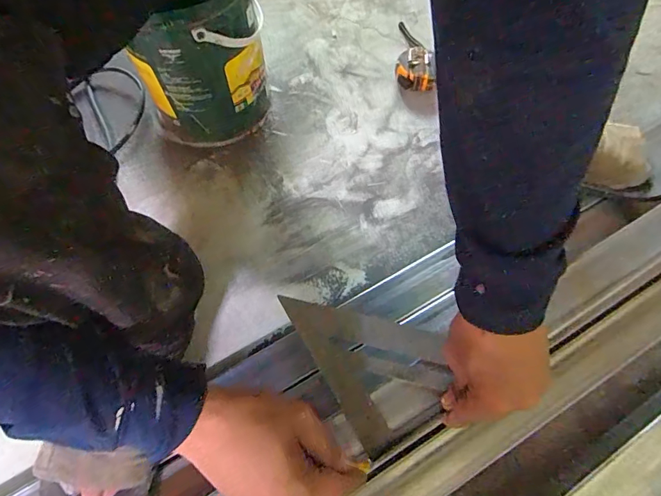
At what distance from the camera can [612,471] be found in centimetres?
39.0

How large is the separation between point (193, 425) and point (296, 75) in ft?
1.765

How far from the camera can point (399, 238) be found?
545mm

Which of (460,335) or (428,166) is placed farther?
(428,166)

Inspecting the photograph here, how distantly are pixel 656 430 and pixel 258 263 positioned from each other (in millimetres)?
453

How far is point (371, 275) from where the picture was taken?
524mm

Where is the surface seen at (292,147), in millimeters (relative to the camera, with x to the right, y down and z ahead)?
(-55, -145, 602)

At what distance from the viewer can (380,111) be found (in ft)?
2.068

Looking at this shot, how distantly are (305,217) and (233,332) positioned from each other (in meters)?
0.175

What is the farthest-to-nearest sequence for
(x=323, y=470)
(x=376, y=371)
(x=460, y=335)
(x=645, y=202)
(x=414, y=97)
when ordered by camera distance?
(x=414, y=97)
(x=645, y=202)
(x=376, y=371)
(x=460, y=335)
(x=323, y=470)

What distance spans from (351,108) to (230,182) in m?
0.217

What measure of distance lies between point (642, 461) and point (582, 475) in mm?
55

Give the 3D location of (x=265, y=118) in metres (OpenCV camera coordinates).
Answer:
(-0.096, -0.191, 0.621)

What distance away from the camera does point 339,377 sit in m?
0.404

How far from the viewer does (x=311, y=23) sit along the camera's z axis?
0.707 m

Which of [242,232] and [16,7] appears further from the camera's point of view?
[242,232]

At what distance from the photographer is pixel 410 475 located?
40.8 cm

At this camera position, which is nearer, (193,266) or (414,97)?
(193,266)

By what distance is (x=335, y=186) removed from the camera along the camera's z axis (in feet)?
1.895

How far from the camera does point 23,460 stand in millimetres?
452

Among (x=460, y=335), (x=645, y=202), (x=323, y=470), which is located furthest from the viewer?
(x=645, y=202)

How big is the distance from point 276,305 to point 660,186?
1.594ft

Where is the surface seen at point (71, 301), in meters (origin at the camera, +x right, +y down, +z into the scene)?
(-0.173, 0.036, 0.279)
